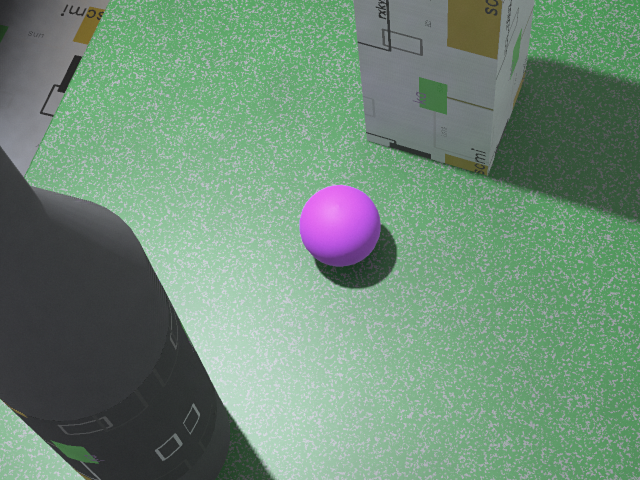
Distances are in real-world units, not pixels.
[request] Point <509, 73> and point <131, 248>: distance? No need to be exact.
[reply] 26 cm
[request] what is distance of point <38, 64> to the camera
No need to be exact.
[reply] 171 cm
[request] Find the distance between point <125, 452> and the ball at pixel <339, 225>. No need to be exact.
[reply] 17 cm
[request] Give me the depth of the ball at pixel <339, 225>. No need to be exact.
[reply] 57 cm
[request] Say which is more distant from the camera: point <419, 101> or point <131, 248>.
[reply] Point <419, 101>
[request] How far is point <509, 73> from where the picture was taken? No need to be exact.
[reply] 58 cm
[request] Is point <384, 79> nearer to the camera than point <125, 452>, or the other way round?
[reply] Point <125, 452>
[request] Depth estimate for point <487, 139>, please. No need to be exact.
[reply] 59 cm
